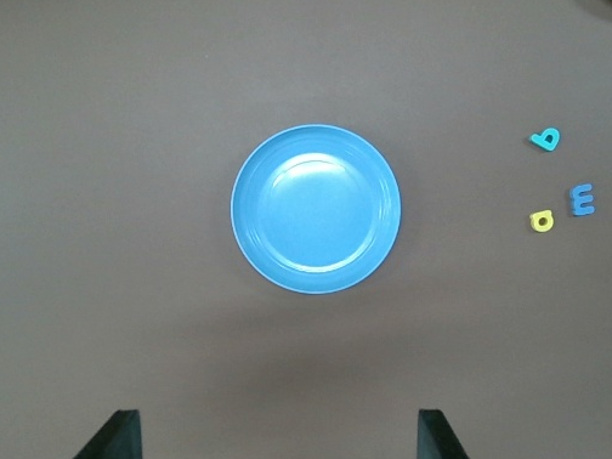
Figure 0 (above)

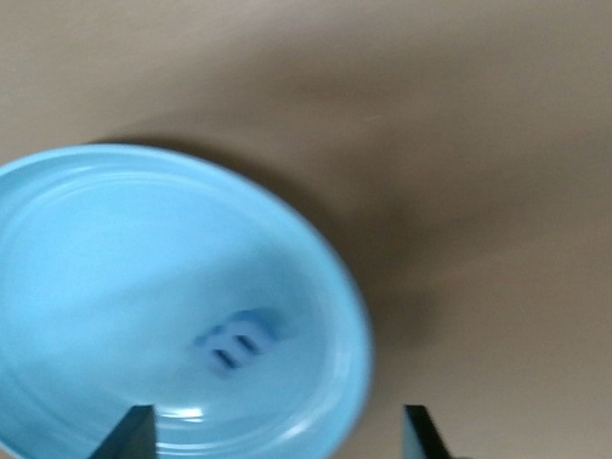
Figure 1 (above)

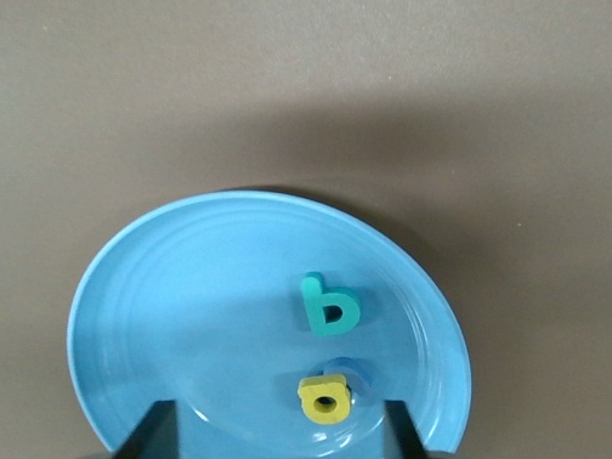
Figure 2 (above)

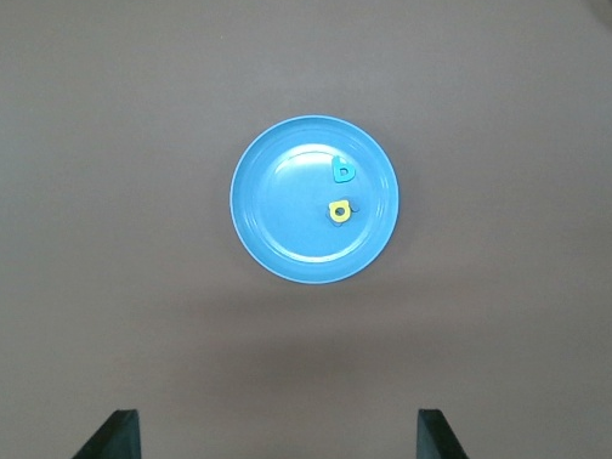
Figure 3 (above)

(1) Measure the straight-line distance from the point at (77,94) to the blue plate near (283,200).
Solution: 28.0 cm.
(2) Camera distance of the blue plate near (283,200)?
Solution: 57.1 cm.
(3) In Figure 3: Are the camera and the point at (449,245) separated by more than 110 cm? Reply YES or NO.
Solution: NO.
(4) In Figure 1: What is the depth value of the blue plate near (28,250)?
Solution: 20.5 cm.
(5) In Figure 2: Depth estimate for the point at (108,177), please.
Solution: 22.7 cm.
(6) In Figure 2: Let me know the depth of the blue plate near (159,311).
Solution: 23.7 cm.
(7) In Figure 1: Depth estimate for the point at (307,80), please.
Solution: 18.2 cm.
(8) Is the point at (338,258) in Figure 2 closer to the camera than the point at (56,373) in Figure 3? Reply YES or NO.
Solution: YES.
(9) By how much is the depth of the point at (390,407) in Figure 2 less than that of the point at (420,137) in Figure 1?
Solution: 4.3 cm.
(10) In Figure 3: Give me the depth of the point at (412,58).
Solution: 55.5 cm.
